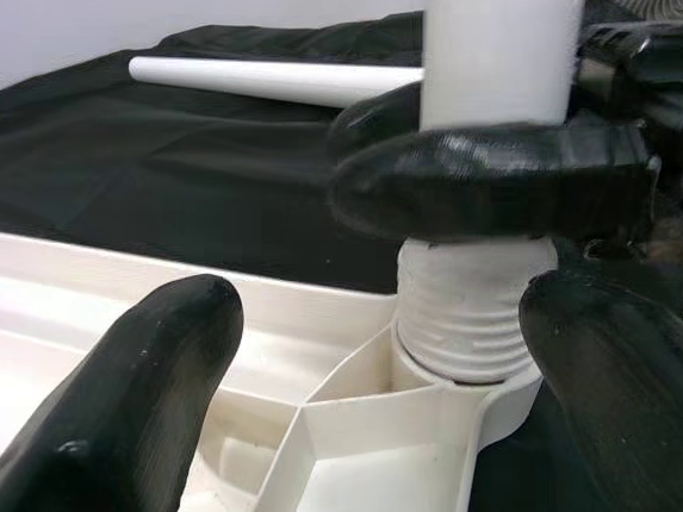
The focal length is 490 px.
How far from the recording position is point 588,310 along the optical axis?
80mm

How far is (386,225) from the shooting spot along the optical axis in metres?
0.116

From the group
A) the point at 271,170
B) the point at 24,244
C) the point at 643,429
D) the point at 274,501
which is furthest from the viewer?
the point at 271,170

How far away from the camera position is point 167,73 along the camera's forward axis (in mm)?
504

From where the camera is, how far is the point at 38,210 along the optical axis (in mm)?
360

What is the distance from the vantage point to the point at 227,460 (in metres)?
0.178

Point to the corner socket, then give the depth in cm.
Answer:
(457, 388), 16.0 cm

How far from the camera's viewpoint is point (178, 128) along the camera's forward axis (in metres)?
0.433

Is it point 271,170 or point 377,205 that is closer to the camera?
point 377,205

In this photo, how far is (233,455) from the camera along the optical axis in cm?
17.8

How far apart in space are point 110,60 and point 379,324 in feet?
1.738

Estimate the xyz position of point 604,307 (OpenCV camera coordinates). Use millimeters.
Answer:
(43, 8, 78)

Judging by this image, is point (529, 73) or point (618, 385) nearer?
point (618, 385)

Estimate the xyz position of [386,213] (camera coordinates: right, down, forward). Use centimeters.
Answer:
(1.0, -1.0, 11.3)

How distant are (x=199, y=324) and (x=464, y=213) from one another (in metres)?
0.061

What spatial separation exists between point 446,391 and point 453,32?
109 mm

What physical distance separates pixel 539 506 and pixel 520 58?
0.477 feet

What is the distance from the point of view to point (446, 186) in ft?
0.342
